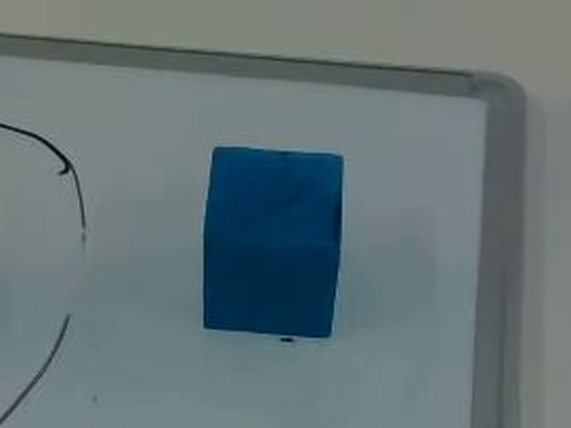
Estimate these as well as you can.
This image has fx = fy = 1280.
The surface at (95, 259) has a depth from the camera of 50.7cm.
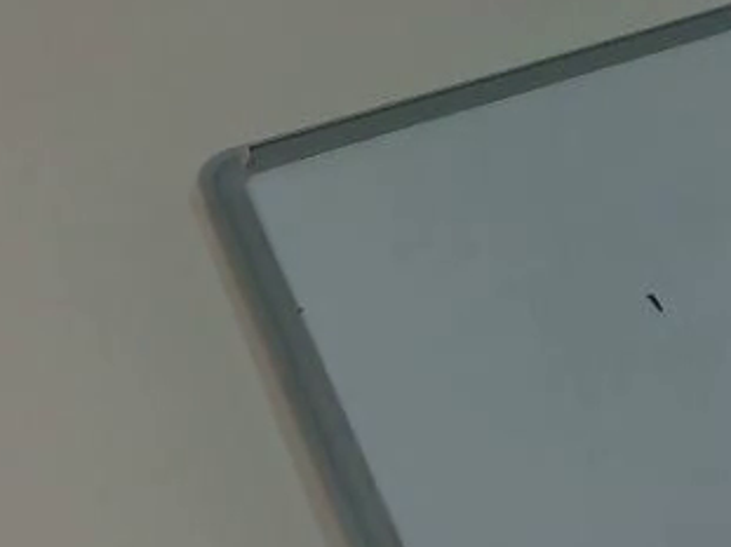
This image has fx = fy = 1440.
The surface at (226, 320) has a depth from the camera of 53.9cm.
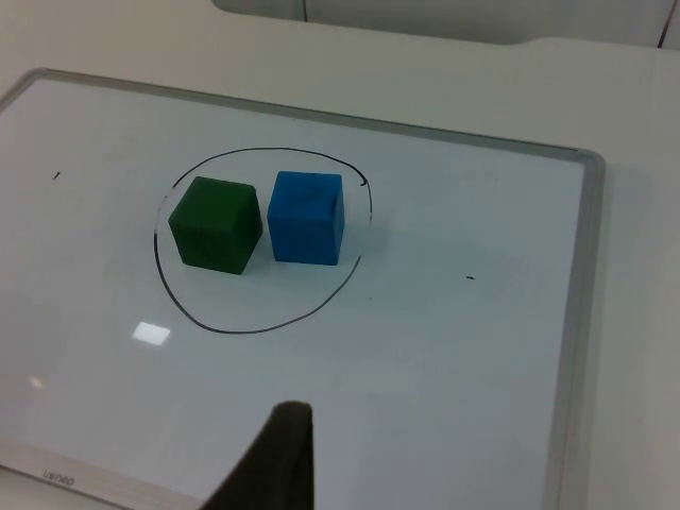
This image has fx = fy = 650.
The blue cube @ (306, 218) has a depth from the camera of 45.3cm.
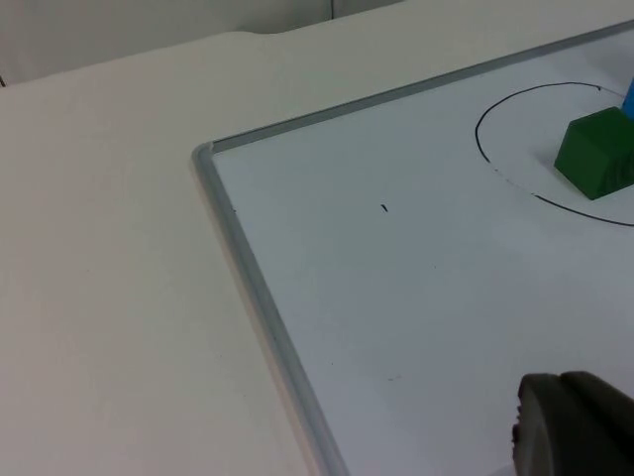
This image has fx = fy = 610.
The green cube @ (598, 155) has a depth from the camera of 49.0cm.
